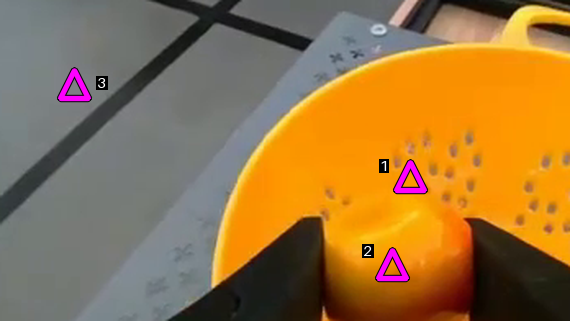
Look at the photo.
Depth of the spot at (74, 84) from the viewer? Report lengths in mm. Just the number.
1798
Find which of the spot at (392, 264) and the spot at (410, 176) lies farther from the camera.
spot at (410, 176)
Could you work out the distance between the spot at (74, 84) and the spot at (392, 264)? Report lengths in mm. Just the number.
1868
